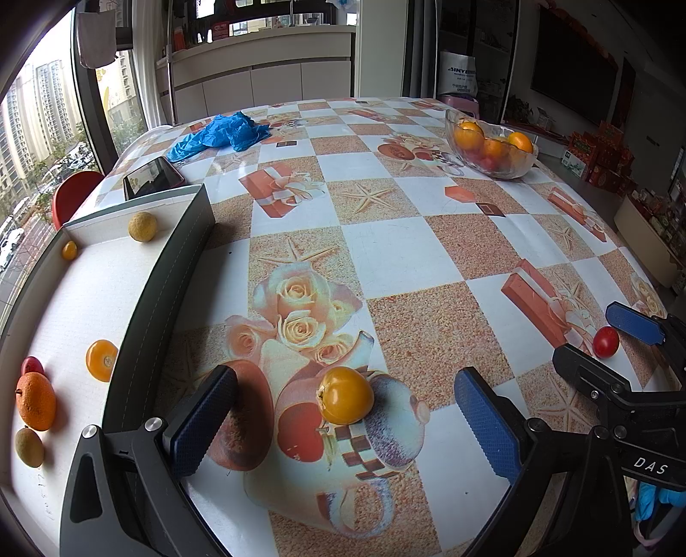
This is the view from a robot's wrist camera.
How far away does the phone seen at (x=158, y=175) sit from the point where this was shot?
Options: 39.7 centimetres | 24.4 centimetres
24.4 centimetres
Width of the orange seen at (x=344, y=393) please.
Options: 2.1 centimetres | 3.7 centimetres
2.1 centimetres
